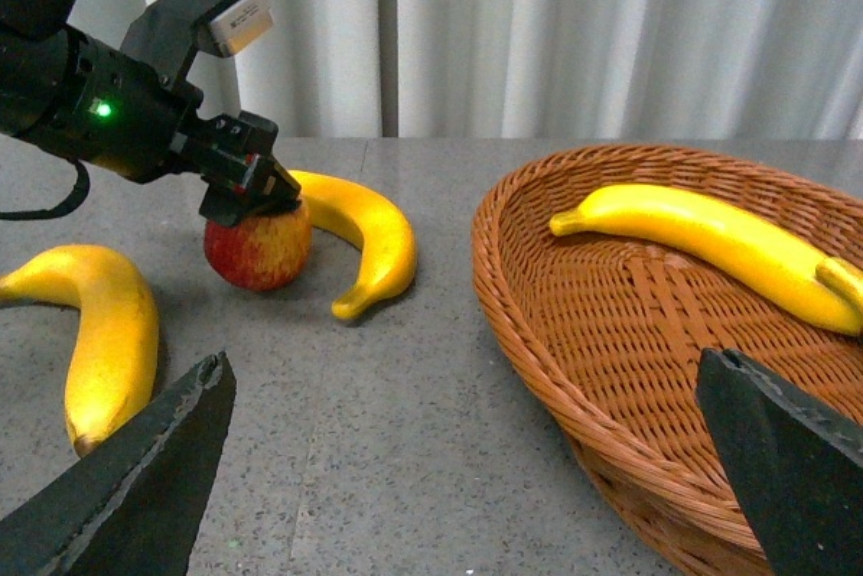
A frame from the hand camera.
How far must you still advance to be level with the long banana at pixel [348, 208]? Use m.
0.299 metres.
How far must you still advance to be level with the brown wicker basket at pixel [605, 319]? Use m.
0.195 metres.
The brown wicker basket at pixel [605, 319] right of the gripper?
Yes.
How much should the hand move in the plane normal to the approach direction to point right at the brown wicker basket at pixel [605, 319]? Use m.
Right: 0.112 metres, then down: 0.144 metres.
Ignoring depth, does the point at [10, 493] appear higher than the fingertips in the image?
No.
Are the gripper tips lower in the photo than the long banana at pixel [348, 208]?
Yes.
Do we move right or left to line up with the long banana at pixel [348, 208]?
Left.
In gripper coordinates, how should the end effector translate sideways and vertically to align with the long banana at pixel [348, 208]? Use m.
Left: 0.048 metres, then down: 0.124 metres.
